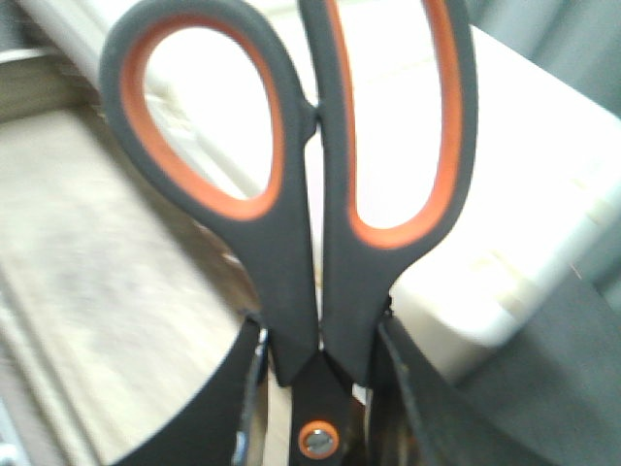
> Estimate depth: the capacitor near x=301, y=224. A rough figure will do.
not found
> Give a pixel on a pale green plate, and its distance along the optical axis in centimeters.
no pale green plate in view
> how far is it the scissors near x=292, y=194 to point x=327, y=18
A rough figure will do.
3 centimeters
